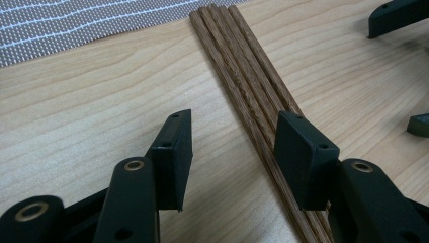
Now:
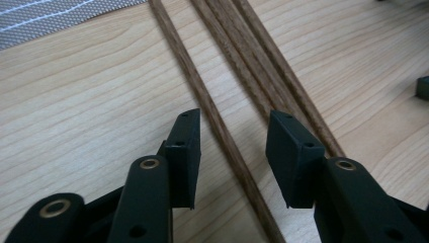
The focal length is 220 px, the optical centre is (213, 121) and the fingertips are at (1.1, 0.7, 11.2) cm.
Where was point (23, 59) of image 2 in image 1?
[19, 80]
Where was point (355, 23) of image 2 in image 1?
[350, 58]
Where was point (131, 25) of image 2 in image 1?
[136, 50]
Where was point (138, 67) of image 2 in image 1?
[142, 93]
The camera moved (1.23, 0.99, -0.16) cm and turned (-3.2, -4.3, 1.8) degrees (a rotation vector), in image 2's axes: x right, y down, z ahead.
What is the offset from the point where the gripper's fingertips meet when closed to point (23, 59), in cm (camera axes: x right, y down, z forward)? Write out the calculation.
In image 1: (19, 80)
Lens distortion: small
Without the rotation = (19, 80) rotated by (3.2, 4.3, -1.8) degrees = (43, 76)
Disparity in x = 43 - 23 = 20 px
Pixels from centre = 43 - 213 = -170 px
Depth = (focal length · move right - pixels from centre · move ahead) / disparity = (220 · 1.23 - (-170) · (-0.16)) / 20 = (270.6 - 27.2) / 20 = 243.4 / 20 = 12.2 cm
Right of the camera ≈ -10.7 cm
Down from the camera ≈ -3.5 cm
Offset = (right, down, depth) - fingertips = (-10.7, -3.5, 12.2) - (1.1, 0.7, 11.2) = (-11.8, -4.2, 1.0) cm
Between the fingers? no
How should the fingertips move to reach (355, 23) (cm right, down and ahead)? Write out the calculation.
In image 1: (350, 58)
Lens distortion: small
Without the rotation = (350, 58) rotated by (3.2, 4.3, -1.8) degrees = (375, 36)
Disparity in x = 375 - 355 = 20 px
Pixels from centre = 375 - 213 = 162 px
Depth = (focal length · move right - pixels from centre · move ahead) / disparity = (220 · 1.23 - 162 · (-0.16)) / 20 = (270.6 - (-25.92)) / 20 = 296.52 / 20 = 14.8 cm
Right of the camera = (x - centre x) · depth / focal length = (355 - 213) · 14.8 / 220 = 9.6 cm
Down from the camera = (y - centre y) · depth / focal length = (23 - 121) · 14.8 / 220 = -6.6 cm
Offset = (right, down, depth) - fingertips = (9.6, -6.6, 14.8) - (1.1, 0.7, 11.2) = (8.5, -7.3, 3.6) cm
Between the fingers? no
